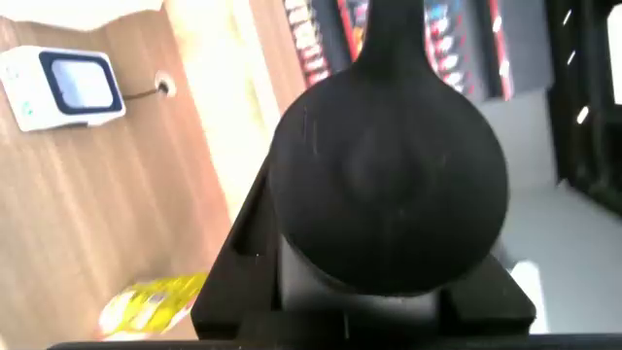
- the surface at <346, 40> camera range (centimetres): 109.8
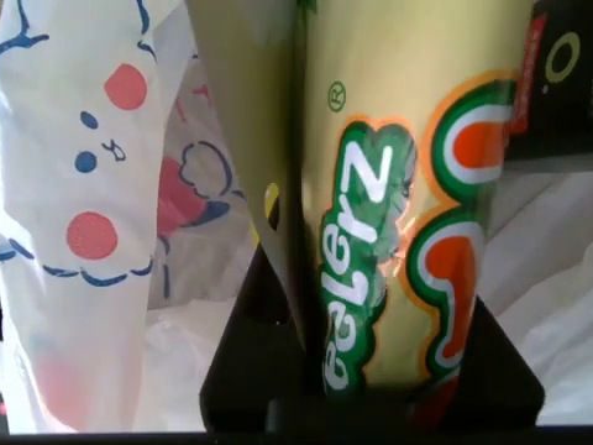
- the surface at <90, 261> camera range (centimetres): 9.9
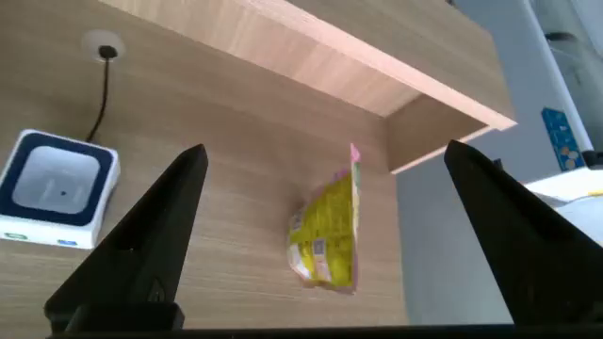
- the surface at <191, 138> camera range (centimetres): 43.9
